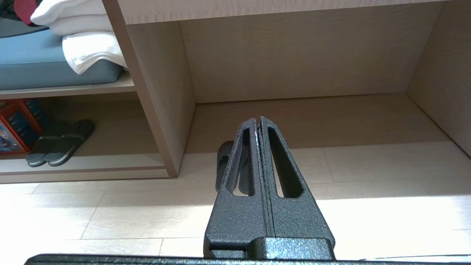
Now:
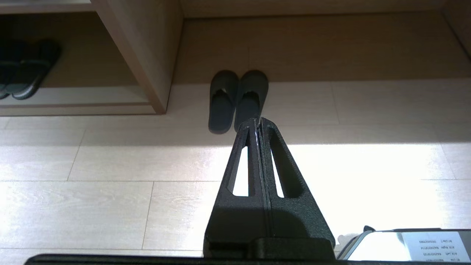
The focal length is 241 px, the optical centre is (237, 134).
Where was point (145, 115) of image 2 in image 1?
[159, 178]
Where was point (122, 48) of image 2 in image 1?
[150, 118]
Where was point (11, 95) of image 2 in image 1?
[47, 162]
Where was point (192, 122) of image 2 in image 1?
[201, 184]
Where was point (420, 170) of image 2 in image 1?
[416, 222]
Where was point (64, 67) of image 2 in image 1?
[95, 140]
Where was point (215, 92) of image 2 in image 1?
[221, 158]
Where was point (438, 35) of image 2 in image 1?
[407, 109]
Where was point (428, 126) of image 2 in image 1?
[416, 182]
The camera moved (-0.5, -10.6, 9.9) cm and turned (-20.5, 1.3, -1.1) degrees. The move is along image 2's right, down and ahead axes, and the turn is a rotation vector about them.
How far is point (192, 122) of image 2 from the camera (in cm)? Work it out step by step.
Match in image 1: (201, 184)
Lens distortion: small
With the camera's turn undone = (201, 184) rotated by (20.5, -1.3, 1.1) degrees = (196, 96)
Shift in y = 96 - 122 = -26 px
Pixels from centre = 96 - 134 = -38 px
Depth = (focal length × move down - pixels from centre × move ahead) / shift = (241 × (-10.6) - (-38) × 9.9) / (-26) = (-2554.6 - (-376.2)) / (-26) = -2178.4 / (-26) = 83.8 cm
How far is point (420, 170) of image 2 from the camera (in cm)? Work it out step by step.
Match in image 1: (416, 222)
Lens distortion: small
With the camera's turn undone = (416, 222) rotated by (20.5, -1.3, 1.1) degrees = (396, 135)
Shift in y = 135 - 170 = -35 px
Pixels from centre = 135 - 134 = 1 px
Depth = (focal length × move down - pixels from centre × move ahead) / shift = (241 × (-10.6) - 1 × 9.9) / (-35) = (-2554.6 - 9.9) / (-35) = -2564.5 / (-35) = 73.3 cm
